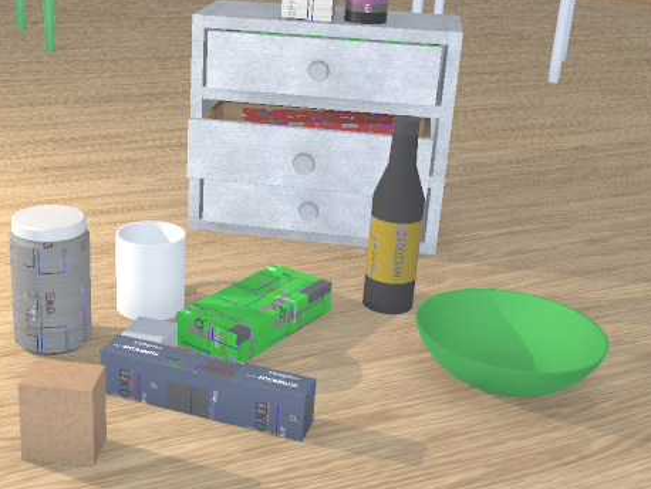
Find the depth of the mug @ <151, 269>. In millimetres, please. Roughly is fine. 1028
how far away is the spot at pixel <168, 272> from the mug @ <151, 269>
In millimetres, please. Roughly is fine. 21
Which one is deeper in the image, the spot at pixel <178, 164> or the spot at pixel <74, 341>? spot at pixel <178, 164>
Along the viewing direction, how far away is the spot at pixel <168, 272>? In millimetres, please. Roughly is fine. 1038
